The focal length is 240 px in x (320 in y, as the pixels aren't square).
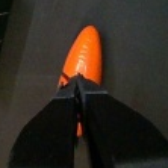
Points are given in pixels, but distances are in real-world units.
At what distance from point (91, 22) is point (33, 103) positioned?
83mm

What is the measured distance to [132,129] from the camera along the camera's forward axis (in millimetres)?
87

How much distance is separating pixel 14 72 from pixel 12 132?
0.05m

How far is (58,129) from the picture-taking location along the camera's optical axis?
0.292ft

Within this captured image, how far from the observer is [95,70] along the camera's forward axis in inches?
7.59

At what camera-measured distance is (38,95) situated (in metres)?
0.23

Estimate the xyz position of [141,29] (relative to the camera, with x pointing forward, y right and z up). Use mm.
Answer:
(205, 49, 35)

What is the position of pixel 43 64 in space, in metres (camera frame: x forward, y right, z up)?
(0.223, -0.039, 0.014)

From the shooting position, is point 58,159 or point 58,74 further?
point 58,74

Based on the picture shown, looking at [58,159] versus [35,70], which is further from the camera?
[35,70]

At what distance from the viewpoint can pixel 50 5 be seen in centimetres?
21.0

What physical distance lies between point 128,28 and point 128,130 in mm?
131

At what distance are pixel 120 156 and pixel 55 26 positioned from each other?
0.15 meters

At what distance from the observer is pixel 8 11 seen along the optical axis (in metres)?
0.21

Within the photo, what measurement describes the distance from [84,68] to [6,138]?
0.368 feet

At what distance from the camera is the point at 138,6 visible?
0.660 feet

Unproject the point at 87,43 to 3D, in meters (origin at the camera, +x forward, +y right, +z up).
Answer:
(0.192, 0.002, 0.025)

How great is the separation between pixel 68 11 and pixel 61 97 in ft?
0.36

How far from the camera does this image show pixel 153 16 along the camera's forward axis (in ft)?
0.66

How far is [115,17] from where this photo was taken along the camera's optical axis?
205 mm
